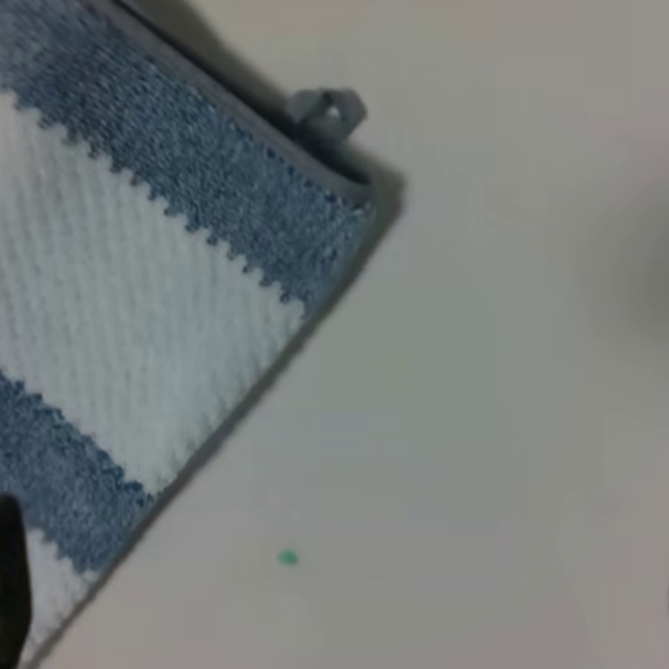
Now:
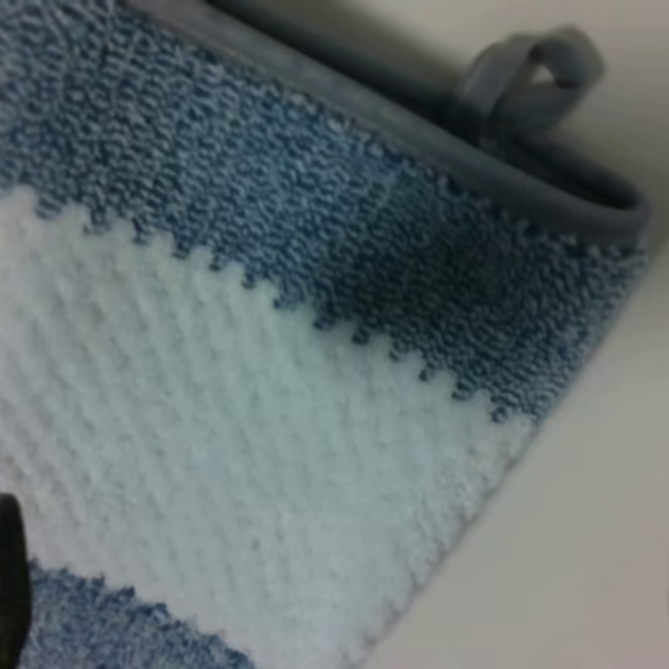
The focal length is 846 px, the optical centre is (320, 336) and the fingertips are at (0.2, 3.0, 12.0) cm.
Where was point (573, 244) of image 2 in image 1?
[328, 194]
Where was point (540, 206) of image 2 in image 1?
[313, 171]
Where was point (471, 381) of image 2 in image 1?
[271, 275]
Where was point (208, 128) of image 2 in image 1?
[143, 99]
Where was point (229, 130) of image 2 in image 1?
[154, 102]
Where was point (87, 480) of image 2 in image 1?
[28, 306]
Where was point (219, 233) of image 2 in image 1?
[139, 163]
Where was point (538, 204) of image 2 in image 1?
[312, 169]
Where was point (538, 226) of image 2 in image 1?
[311, 181]
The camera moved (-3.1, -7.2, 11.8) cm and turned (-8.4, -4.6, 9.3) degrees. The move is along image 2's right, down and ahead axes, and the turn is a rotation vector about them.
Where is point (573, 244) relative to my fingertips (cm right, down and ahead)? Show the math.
In image 1: (328, 194)
Lens distortion: small
Without the rotation = (328, 194) rotated by (8.4, 4.6, -9.3) degrees = (363, 57)
Parallax in x = 363 − 573 = -210 px
Pixels from centre = 363 − 320 = 43 px
Depth = (focal length × move right − pixels from centre × move ahead) ÷ parallax = (846 × (-3.1) − 43 × 11.8) ÷ (-210) = (-2622.6 − 507.4) ÷ (-210) = -3130 ÷ (-210) = 14.9 cm
Right of the camera = (x − centre x) × depth ÷ focal length = (573 − 320) × 14.9 ÷ 846 = 4.5 cm
Down from the camera = (y − centre y) × depth ÷ focal length = (244 − 336) × 14.9 ÷ 846 = -1.6 cm
Offset = (right, down, depth) − fingertips = (4.5, -1.6, 14.9) − (0.2, 3.0, 12.0) = (4.3, -4.6, 2.9) cm
Between the fingers? no
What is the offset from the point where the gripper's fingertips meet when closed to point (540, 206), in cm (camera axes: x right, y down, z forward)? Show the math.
In image 1: (313, 171)
Lens distortion: small
Without the rotation = (313, 171) rotated by (8.4, 4.6, -9.3) degrees = (344, 36)
Parallax in x = 344 − 540 = -196 px
Pixels from centre = 344 − 320 = 24 px
Depth = (focal length × move right − pixels from centre × move ahead) ÷ parallax = (846 × (-3.1) − 24 × 11.8) ÷ (-196) = (-2622.6 − 283.2) ÷ (-196) = -2905.8 ÷ (-196) = 14.8 cm
Right of the camera = (x − centre x) × depth ÷ focal length = (540 − 320) × 14.8 ÷ 846 = 3.8 cm
Down from the camera = (y − centre y) × depth ÷ focal length = (206 − 336) × 14.8 ÷ 846 = -2.3 cm
Offset = (right, down, depth) − fingertips = (3.8, -2.3, 14.8) − (0.2, 3.0, 12.0) = (3.6, -5.3, 2.8) cm
Between the fingers? no
